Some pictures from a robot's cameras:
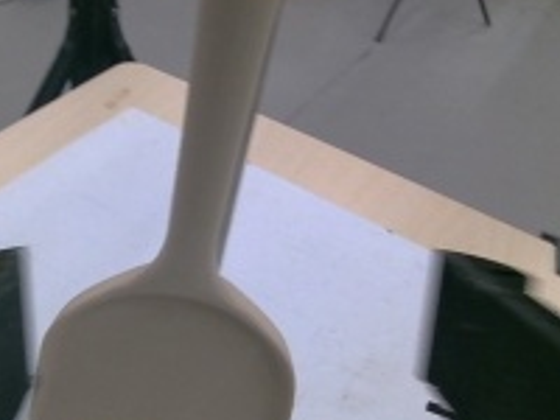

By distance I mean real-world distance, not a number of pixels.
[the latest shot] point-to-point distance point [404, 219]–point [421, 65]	1850 mm
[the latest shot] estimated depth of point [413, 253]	482 mm
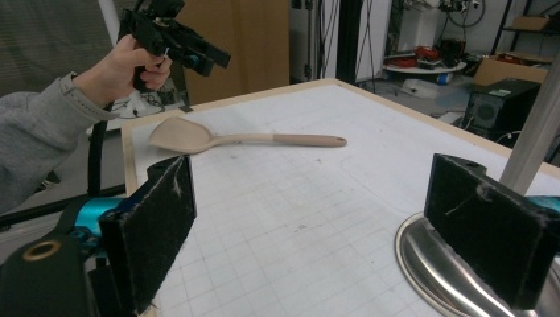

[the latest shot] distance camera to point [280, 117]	589 mm
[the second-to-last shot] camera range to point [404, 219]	532 mm
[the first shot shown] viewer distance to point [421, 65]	2272 mm
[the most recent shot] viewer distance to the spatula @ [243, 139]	494 mm
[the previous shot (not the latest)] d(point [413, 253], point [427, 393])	126 mm
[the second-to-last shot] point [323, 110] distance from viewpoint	1916 mm
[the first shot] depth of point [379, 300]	434 mm
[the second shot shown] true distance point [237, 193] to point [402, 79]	3149 mm
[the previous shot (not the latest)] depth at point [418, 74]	2217 mm
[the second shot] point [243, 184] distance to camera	399 mm
